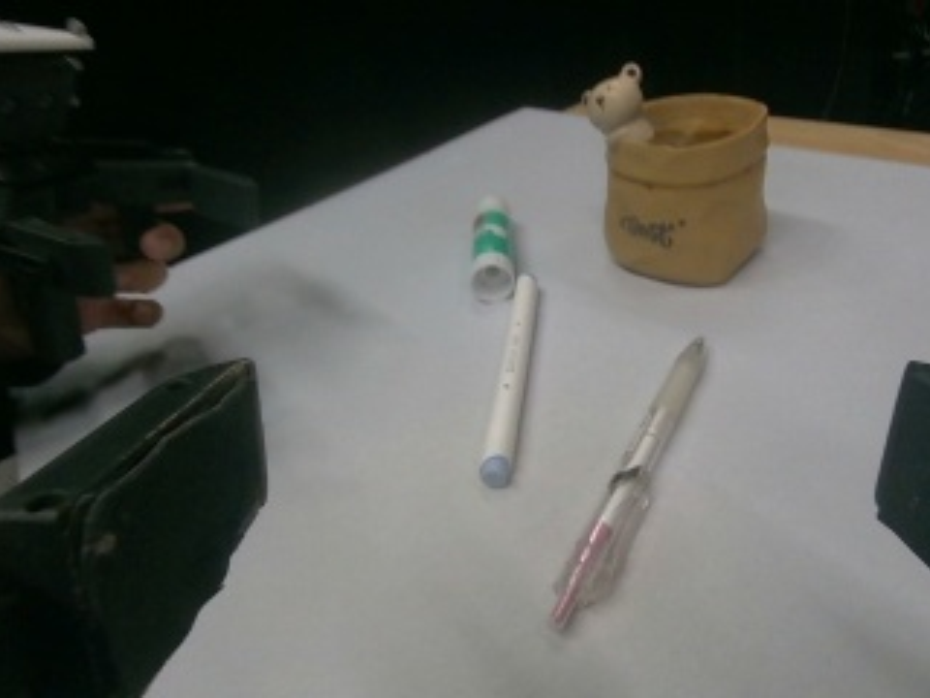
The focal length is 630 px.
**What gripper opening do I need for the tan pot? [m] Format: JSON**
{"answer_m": 0.074}

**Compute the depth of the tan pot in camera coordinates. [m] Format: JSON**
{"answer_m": 0.302}

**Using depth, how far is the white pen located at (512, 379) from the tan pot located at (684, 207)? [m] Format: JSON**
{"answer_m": 0.117}

